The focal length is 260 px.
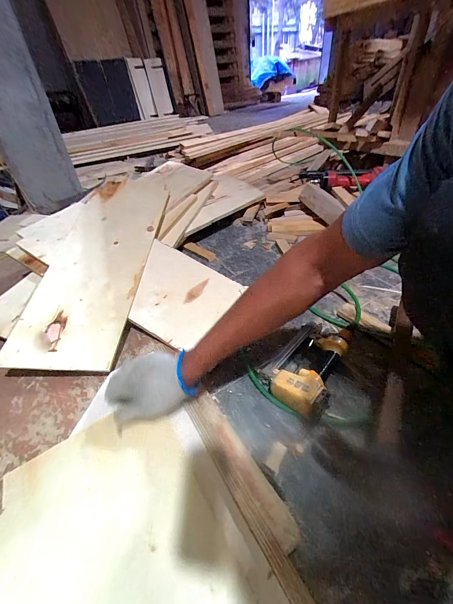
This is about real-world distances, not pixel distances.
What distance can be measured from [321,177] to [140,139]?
6.088 feet

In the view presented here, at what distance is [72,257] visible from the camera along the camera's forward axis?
27.09 inches

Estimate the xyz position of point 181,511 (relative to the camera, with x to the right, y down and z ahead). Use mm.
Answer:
(-56, 261, 329)

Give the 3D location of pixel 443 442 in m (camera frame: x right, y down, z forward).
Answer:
(0.307, 0.200, 0.375)

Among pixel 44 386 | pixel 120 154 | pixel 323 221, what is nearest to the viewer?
pixel 44 386

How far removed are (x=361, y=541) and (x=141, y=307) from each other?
1.768 ft

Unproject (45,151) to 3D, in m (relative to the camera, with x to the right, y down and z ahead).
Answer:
(-0.776, -0.646, 1.130)

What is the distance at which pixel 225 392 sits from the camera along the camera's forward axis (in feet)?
1.629

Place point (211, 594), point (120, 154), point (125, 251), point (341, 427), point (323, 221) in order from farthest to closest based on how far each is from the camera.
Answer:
point (120, 154)
point (323, 221)
point (125, 251)
point (341, 427)
point (211, 594)

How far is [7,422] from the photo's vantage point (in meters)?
0.466

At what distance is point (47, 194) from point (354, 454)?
1477 millimetres

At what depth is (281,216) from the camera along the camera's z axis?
1043 millimetres

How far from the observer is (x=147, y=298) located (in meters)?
0.627

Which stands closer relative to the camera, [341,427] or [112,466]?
[112,466]

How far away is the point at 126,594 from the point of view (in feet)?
0.912

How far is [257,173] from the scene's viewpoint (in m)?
1.463

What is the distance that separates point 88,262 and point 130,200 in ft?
1.007

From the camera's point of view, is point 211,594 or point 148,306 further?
point 148,306

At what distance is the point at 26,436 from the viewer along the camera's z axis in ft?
1.458

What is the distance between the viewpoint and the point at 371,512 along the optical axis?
0.345 metres

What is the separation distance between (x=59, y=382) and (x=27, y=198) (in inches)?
41.19

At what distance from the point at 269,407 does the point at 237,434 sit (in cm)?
7.5
